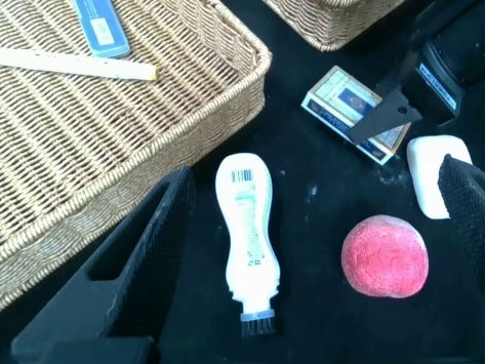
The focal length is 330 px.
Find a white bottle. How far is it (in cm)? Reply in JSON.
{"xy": [242, 174], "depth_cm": 28.3}
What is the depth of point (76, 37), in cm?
33.8
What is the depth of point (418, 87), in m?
0.235
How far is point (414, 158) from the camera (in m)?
0.337
